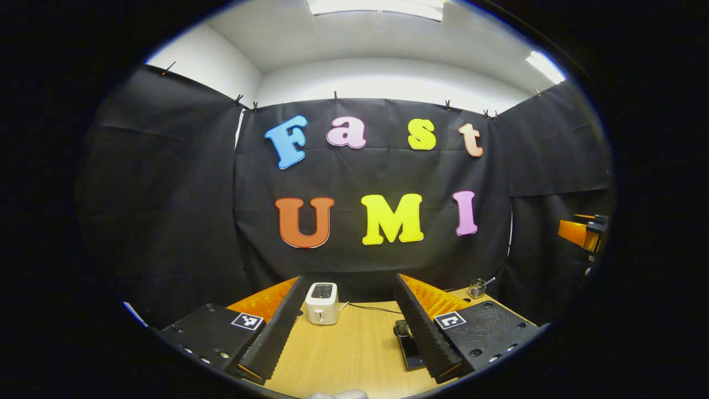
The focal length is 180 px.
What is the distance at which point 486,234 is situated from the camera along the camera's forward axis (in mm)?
845

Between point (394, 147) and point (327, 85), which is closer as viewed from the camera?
point (394, 147)

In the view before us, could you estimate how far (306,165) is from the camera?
0.910 meters

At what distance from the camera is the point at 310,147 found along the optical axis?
922 millimetres

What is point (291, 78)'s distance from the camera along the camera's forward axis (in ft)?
3.684

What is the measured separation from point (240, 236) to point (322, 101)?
1.051 metres

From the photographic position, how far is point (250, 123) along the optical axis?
912 mm

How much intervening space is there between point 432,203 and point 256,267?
1064mm

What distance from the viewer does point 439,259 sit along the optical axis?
34.15 inches

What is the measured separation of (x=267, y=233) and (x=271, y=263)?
0.188 metres

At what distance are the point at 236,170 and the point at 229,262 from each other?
23.14 inches

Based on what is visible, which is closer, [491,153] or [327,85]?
[491,153]

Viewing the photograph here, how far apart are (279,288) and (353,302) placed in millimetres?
911

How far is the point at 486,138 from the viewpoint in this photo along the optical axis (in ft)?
2.943

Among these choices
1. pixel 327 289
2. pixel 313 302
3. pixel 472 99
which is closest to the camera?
pixel 313 302

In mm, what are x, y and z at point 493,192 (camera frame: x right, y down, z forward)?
(884, -81, 856)

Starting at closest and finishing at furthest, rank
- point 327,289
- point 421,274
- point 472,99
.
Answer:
point 327,289
point 421,274
point 472,99

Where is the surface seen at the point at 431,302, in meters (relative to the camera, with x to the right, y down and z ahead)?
(0.052, 0.075, 0.092)

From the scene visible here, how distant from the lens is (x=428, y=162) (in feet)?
3.042

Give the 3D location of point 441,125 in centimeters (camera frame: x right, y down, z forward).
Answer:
(58.6, -58.6, 96.4)

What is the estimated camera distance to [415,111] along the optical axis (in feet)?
3.182

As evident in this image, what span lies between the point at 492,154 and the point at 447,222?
64.9 cm

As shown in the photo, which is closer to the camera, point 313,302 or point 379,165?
point 313,302
